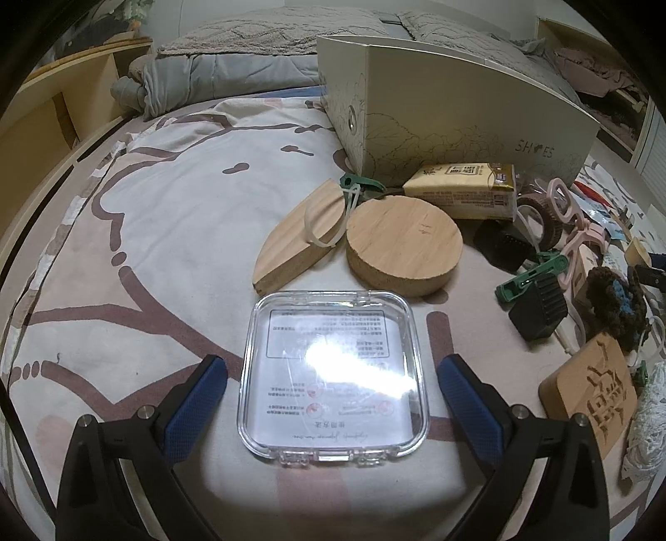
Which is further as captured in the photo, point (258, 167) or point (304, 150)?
point (304, 150)

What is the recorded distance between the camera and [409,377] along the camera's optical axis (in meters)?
0.099

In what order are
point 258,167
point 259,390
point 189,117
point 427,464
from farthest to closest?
point 189,117 > point 258,167 > point 259,390 > point 427,464

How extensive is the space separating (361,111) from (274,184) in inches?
3.43

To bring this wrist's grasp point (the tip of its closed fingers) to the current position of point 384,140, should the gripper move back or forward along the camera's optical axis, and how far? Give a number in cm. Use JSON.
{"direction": "forward", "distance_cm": 2.6}

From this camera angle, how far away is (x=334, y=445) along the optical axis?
0.082m

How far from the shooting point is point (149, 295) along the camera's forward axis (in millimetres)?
121

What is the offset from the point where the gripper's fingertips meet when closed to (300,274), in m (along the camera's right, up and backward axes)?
(-0.015, 0.040, -0.002)

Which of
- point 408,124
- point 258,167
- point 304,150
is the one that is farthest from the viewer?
point 304,150

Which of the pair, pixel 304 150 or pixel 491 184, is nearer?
pixel 491 184

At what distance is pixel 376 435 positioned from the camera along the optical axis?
0.084m

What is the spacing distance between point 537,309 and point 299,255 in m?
0.125

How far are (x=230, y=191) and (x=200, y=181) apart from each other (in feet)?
0.138

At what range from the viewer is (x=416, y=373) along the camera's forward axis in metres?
0.099

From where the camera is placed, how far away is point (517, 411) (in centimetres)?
5.9

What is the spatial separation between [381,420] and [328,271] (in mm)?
78

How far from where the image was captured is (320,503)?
67mm

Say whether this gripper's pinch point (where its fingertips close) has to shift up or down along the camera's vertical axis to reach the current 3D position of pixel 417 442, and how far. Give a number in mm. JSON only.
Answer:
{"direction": "down", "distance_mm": 26}

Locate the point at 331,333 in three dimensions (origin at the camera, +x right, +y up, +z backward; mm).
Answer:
(0, -21, -110)

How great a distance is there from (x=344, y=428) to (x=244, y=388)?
0.043 m

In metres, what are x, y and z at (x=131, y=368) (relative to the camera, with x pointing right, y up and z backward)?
(-0.099, -0.041, -0.093)

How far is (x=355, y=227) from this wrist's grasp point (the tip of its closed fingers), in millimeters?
67

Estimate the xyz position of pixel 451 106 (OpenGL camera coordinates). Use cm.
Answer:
(8.5, 12.6, -13.3)

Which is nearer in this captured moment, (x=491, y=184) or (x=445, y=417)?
(x=445, y=417)

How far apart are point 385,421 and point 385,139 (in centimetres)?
17.1

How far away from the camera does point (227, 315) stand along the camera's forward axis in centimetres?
11.8

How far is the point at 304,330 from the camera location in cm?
11.1
